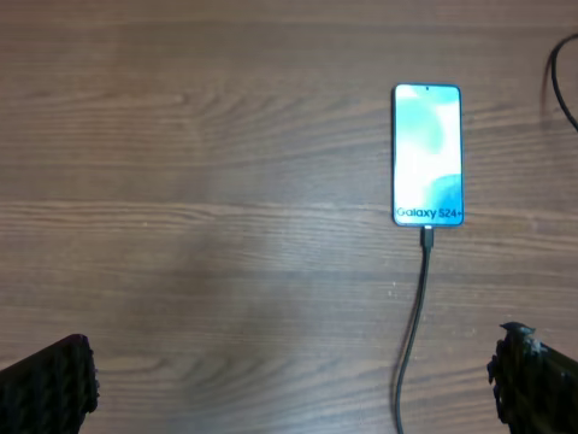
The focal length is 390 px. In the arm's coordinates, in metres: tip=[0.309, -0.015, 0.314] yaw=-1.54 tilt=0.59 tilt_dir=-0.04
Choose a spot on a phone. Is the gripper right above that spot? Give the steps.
Phone: pixel (428, 103)
Where the gripper would land: (266, 290)
Error right in the image ≈ 0.174 m
Error up in the image ≈ 0.206 m
Image right, in the arm's axes = (cos(yaw), sin(yaw)) = (cos(-1.54), sin(-1.54)) = (0.031, -1.000)
Image up, in the arm's axes = (-sin(yaw), cos(yaw)) = (1.000, 0.031)
Move = error right × image right + error up × image up = 0.174 × (0.031, -1.000) + 0.206 × (1.000, 0.031) = (0.211, -0.168) m
Target = tip + move = (0.309, -0.015) + (0.211, -0.168) = (0.520, -0.183) m
Length of the move = √(0.211² + (-0.168)²) = 0.270 m
Lined up (within 0.02 m)? 0.270 ≥ 0.02, so no
